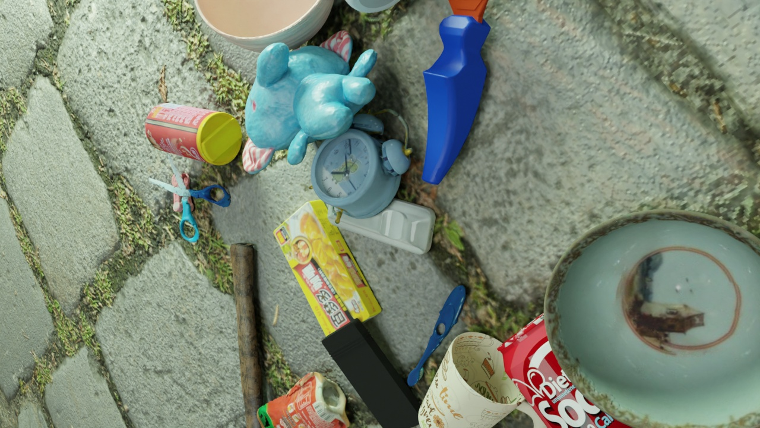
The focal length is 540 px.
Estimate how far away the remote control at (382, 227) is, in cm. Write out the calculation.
Opposite edges: (327, 204), (432, 240)
Actual size across the view ≈ 12.0 cm
Size in the image = √((432 - 327)² + (240 - 204)²) = 111 px
Distance from the camera = focal length · actual size / size in the image = 540 · 12.0 / 111 = 58.4 cm
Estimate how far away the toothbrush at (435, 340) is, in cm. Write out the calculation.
Opposite edges: (463, 285), (413, 386)
Actual size across the view ≈ 11.8 cm
Size in the image = √((463 - 413)² + (386 - 285)²) = 113 px
Distance from the camera = focal length · actual size / size in the image = 540 · 11.8 / 113 = 56.4 cm
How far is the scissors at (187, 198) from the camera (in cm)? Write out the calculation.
Opposite edges: (167, 154), (227, 206)
Actual size across the view ≈ 11.0 cm
Size in the image = √((227 - 167)² + (206 - 154)²) = 79 px
Distance from the camera = focal length · actual size / size in the image = 540 · 11.0 / 79 = 75.2 cm
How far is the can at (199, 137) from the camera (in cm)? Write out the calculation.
Opposite edges: (144, 125), (242, 141)
Actual size across the view ≈ 12.9 cm
Size in the image = √((242 - 144)² + (141 - 125)²) = 99 px
Distance from the camera = focal length · actual size / size in the image = 540 · 12.9 / 99 = 70.4 cm
